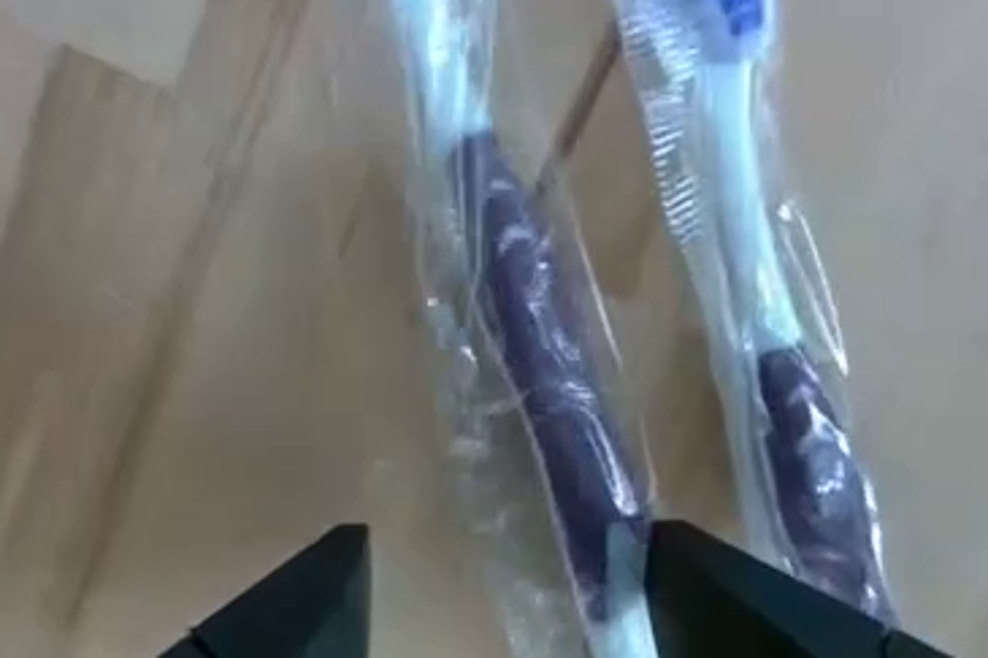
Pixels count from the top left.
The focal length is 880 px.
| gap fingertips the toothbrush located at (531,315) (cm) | 3 |
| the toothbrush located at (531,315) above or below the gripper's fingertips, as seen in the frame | above |
